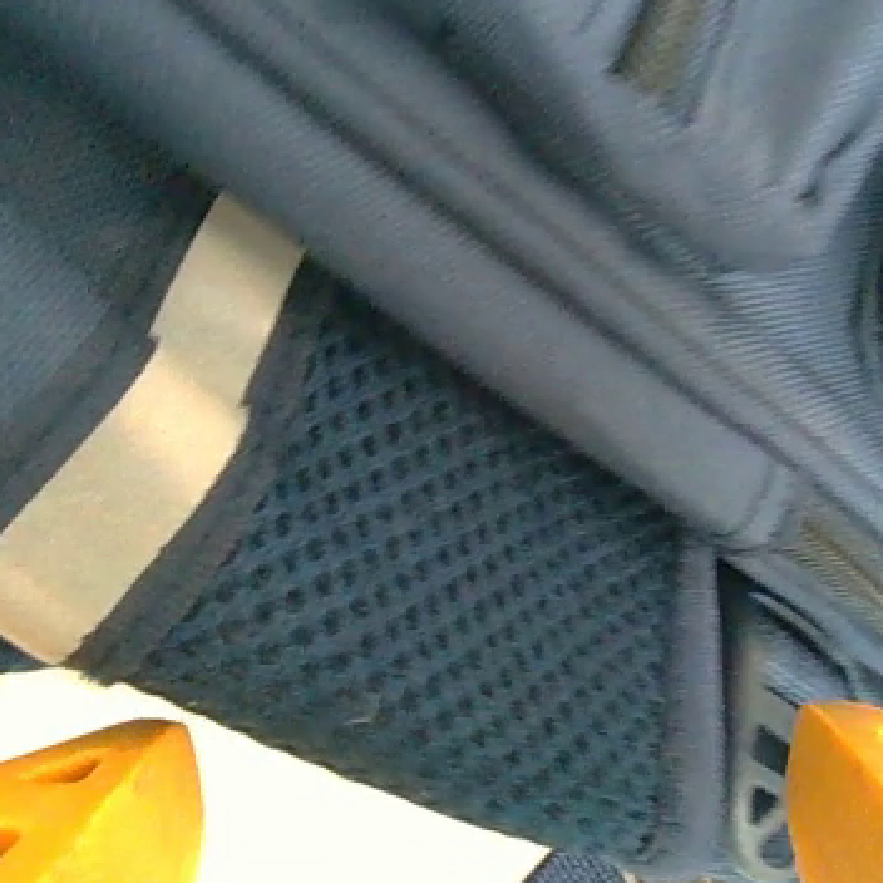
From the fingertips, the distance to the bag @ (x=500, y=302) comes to 44 millimeters.
